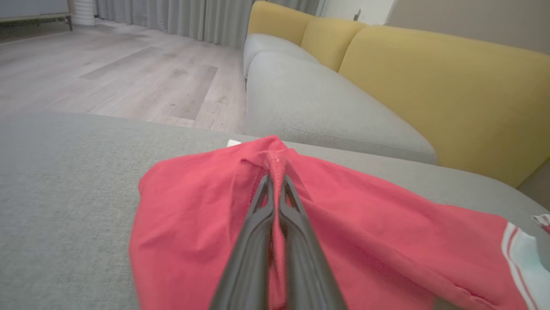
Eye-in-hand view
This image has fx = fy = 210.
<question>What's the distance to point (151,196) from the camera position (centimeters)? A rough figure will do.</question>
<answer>18</answer>
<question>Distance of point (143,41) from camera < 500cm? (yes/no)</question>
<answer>yes</answer>
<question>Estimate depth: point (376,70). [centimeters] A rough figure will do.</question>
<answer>108</answer>
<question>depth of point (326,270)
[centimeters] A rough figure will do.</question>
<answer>6</answer>
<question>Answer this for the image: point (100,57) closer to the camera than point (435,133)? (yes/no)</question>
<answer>no</answer>
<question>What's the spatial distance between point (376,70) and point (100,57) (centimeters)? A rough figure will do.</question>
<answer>191</answer>
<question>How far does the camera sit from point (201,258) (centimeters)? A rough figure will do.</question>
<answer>14</answer>
